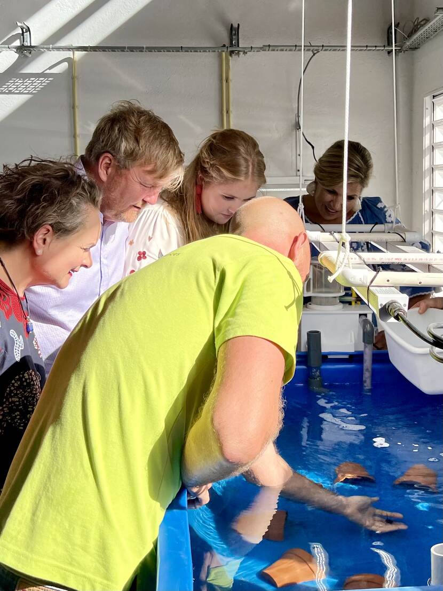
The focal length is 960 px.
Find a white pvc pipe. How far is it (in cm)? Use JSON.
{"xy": [355, 227], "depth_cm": 239.7}
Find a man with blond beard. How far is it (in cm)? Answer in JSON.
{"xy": [126, 192], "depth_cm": 217.6}
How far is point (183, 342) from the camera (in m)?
1.489
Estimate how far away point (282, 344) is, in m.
1.461
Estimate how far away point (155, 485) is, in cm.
151.6
